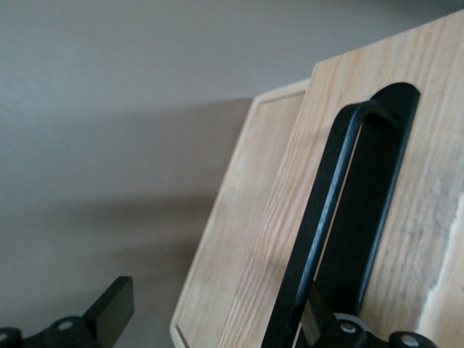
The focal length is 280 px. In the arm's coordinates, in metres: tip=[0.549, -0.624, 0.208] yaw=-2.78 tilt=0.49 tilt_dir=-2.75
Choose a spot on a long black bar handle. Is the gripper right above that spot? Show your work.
Long black bar handle: pixel (375, 115)
Where the gripper would land: (144, 200)
Error right in the picture ≈ 0.070 m
Error up in the picture ≈ 0.085 m
Picture right, in the arm's axes = (cos(yaw), sin(yaw)) = (cos(-2.78), sin(-2.78)) = (-0.935, -0.354)
Picture up, in the arm's axes = (-sin(yaw), cos(yaw)) = (0.354, -0.935)
Move = error right × picture right + error up × picture up = 0.070 × (-0.935, -0.354) + 0.085 × (0.354, -0.935) = (-0.035, -0.104) m
Target = tip + move = (0.549, -0.624) + (-0.035, -0.104) = (0.514, -0.728) m
Length of the move = √((-0.035)² + (-0.104)²) = 0.110 m
Lined up (within 0.02 m)? 0.110 ≥ 0.02, so no
